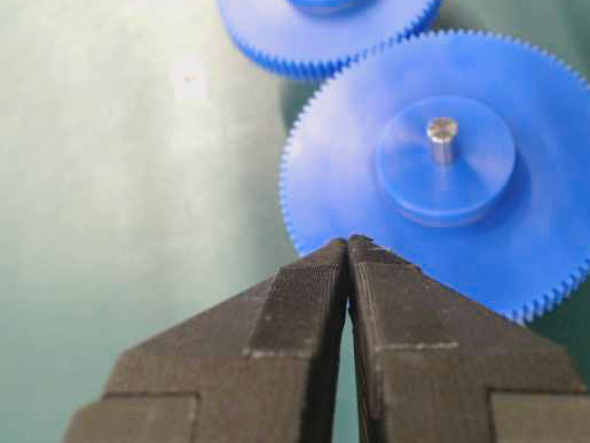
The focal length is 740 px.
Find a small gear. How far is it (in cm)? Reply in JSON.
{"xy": [304, 14], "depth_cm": 36.9}
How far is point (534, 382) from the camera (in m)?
0.081
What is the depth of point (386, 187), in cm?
30.8
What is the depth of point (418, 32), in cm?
36.2
